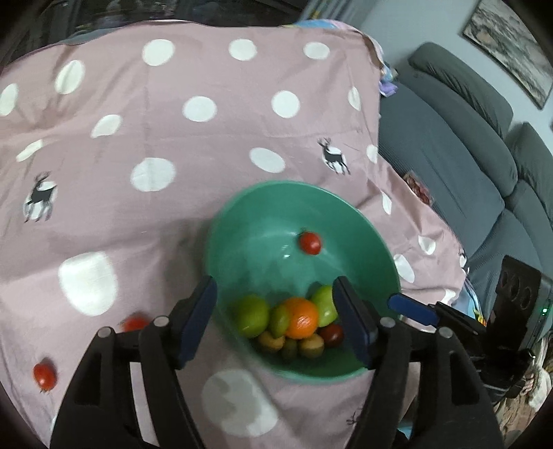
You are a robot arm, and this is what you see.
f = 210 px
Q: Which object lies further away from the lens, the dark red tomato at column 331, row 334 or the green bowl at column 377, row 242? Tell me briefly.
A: The green bowl is more distant.
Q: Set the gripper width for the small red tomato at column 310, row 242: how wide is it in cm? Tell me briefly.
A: Around 3.2 cm across.
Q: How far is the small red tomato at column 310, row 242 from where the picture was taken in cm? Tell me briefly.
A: Close to 26.3 cm.
